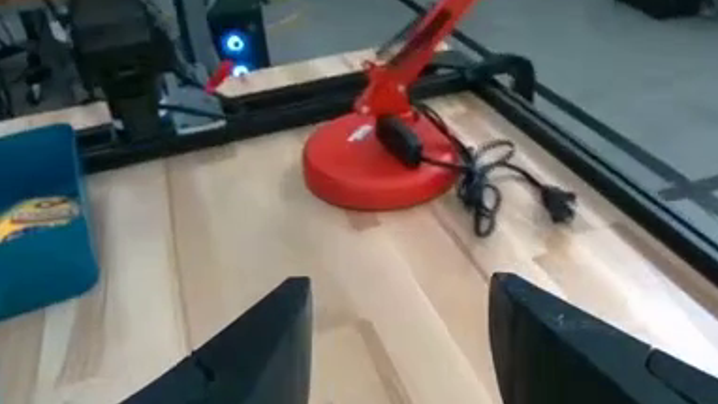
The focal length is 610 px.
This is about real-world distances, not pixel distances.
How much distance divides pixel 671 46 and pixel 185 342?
3169 millimetres

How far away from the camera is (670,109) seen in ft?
8.084

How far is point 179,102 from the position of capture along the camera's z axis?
65.7cm

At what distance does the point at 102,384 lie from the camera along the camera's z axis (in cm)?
38.9

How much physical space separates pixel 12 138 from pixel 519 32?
312.4cm

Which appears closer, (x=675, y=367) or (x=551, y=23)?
(x=675, y=367)

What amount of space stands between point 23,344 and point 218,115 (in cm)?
30.7

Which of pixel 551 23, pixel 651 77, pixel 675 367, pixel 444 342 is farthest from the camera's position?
pixel 551 23

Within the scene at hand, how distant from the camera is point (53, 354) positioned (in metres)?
0.413

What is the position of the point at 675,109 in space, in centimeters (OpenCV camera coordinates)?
(126.7, -36.9, 246.1)

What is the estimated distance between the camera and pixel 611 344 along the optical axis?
0.257ft

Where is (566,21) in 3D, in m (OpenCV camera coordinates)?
(1.140, -0.993, 3.383)

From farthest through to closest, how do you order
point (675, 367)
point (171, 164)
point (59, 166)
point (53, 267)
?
point (171, 164), point (59, 166), point (53, 267), point (675, 367)

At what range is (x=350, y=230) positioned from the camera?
506 millimetres

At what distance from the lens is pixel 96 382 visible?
0.391 m

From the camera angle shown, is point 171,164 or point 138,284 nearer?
point 138,284

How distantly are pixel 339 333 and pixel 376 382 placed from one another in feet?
0.158

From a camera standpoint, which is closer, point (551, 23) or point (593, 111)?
point (593, 111)

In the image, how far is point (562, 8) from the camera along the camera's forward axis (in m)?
3.566

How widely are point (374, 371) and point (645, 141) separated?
2186mm

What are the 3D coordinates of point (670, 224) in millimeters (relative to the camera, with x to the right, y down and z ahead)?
(231, 17, 456)

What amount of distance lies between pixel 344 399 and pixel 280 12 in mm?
3792

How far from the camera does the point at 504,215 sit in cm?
50.7
